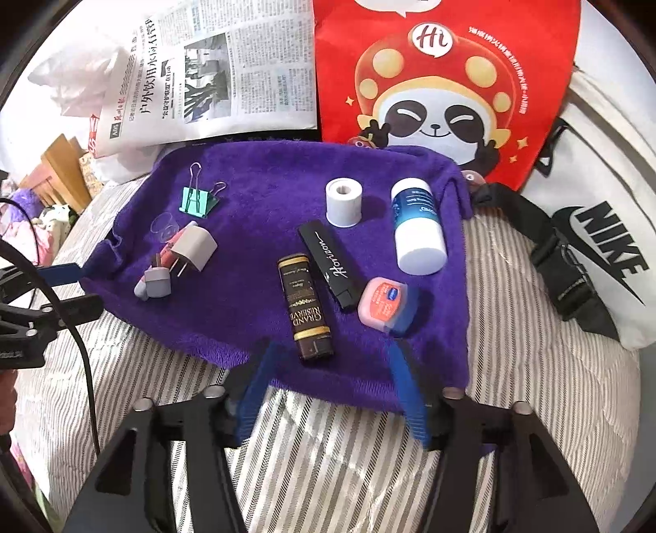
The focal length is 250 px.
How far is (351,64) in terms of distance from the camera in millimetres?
161

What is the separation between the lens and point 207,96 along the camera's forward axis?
0.645ft

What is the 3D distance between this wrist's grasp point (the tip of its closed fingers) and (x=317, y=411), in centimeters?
4.8

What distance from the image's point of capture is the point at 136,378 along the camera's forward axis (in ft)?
0.484

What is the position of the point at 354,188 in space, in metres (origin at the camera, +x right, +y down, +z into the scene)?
(0.016, -0.071, 0.189)

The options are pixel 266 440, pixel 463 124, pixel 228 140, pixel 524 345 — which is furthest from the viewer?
pixel 228 140

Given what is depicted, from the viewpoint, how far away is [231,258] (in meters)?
0.196

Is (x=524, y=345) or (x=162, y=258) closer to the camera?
(x=524, y=345)

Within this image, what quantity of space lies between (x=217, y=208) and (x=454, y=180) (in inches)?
8.79

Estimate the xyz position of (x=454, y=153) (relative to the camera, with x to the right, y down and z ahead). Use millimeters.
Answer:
(117, -120, 200)

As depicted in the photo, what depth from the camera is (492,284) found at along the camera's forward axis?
0.181 meters

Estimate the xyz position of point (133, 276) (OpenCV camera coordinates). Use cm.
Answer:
(-19.7, -0.2, 19.2)

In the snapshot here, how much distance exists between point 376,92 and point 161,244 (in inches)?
9.84

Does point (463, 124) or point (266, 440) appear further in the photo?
point (463, 124)

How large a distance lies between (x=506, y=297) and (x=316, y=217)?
0.178 meters

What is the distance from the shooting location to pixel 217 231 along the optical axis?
21.1cm

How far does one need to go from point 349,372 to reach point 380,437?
4.7 cm

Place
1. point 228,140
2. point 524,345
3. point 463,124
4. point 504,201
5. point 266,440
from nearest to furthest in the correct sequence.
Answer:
point 266,440
point 524,345
point 463,124
point 504,201
point 228,140

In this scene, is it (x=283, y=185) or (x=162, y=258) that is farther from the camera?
(x=283, y=185)

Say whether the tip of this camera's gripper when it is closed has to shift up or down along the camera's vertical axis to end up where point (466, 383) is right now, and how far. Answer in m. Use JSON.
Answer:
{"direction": "down", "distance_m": 0.019}

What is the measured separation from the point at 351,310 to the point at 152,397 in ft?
0.550

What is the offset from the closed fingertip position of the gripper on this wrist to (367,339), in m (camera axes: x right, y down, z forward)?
(0.021, 0.003, 0.029)

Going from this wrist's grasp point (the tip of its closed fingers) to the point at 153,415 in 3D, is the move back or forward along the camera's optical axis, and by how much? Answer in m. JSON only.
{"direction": "back", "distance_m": 0.072}

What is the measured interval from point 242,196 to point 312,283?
132 millimetres

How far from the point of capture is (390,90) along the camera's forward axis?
0.171m

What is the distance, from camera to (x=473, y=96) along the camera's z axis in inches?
5.78

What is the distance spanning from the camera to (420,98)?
167 mm
